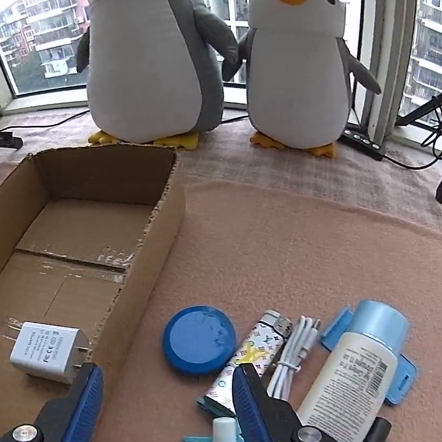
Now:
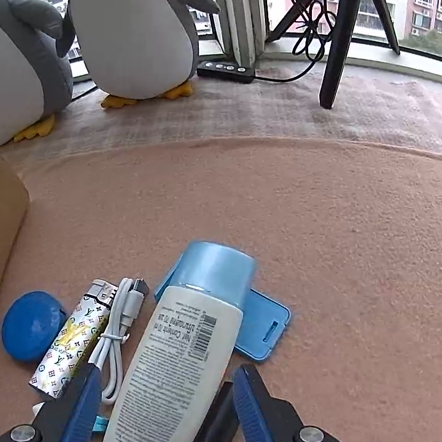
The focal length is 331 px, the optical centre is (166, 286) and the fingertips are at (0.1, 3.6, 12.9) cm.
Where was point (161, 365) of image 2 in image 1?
[344, 397]
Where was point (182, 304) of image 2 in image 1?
[365, 349]
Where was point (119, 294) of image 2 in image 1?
[300, 328]
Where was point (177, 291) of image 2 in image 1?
[359, 338]
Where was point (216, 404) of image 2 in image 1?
[370, 433]
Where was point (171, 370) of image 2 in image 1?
[352, 401]
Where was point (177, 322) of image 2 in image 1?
[361, 363]
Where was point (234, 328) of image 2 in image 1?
[392, 375]
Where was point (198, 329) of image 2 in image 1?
[375, 371]
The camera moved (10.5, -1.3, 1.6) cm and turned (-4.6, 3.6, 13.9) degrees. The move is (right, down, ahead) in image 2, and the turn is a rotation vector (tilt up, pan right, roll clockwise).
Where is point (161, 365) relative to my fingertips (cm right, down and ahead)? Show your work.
Same point in image 1: (344, 397)
Lens distortion: too large to triangulate
Estimated depth ≈ 15.3 cm
Right of the camera ≈ -0.2 cm
Down from the camera ≈ 3.8 cm
From the fingertips = (right, down, depth) − fingertips = (-0.2, 3.8, 15.3) − (0.1, 3.6, 12.9) = (-0.3, 0.2, 2.4) cm
Between the fingers? no
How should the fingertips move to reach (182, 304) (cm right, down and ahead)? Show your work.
Same point in image 1: (365, 349)
Lens distortion: too large to triangulate
Estimated depth ≈ 16.3 cm
Right of the camera = (x − centre x) × depth ÷ focal length = (182 − 166) × 16.3 ÷ 331 = 0.8 cm
Down from the camera = (y − centre y) × depth ÷ focal length = (304 − 286) × 16.3 ÷ 331 = 0.9 cm
From the fingertips = (right, down, depth) − fingertips = (0.8, 0.9, 16.3) − (0.1, 3.6, 12.9) = (0.7, -2.7, 3.4) cm
Between the fingers? no
